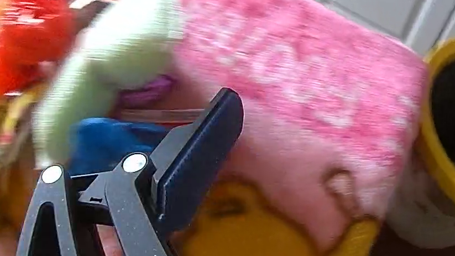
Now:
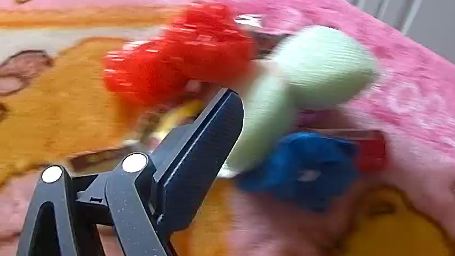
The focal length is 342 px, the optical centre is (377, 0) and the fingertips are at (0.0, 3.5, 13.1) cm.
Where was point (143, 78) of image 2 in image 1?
out of view
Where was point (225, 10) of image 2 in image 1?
out of view
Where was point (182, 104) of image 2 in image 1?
[26, 91]
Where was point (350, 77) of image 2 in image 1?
[143, 43]
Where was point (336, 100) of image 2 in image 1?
[144, 75]
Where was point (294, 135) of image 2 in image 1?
[86, 121]
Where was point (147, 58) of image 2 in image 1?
[2, 46]
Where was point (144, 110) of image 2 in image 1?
out of view
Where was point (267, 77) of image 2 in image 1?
[75, 54]
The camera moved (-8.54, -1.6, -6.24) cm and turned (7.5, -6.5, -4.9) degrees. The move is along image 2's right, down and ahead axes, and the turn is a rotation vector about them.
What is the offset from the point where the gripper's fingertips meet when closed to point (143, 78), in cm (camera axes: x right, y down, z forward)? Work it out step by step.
Match in image 1: out of view, so can't triangulate
Depth by eye ≈ 20.3 cm
Right of the camera ≈ -17.2 cm
Down from the camera ≈ 5.8 cm
Offset = (right, down, depth) − fingertips = (-17.2, 5.8, 20.3) − (0.0, 3.5, 13.1) = (-17.2, 2.3, 7.2) cm
Between the fingers? no
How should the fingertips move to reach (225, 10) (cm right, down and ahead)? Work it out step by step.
Match in image 1: out of view, so can't triangulate
Depth by eye ≈ 23.6 cm
Right of the camera ≈ -11.3 cm
Down from the camera ≈ 0.8 cm
Offset = (right, down, depth) − fingertips = (-11.3, 0.8, 23.6) − (0.0, 3.5, 13.1) = (-11.3, -2.7, 10.5) cm
Between the fingers? no
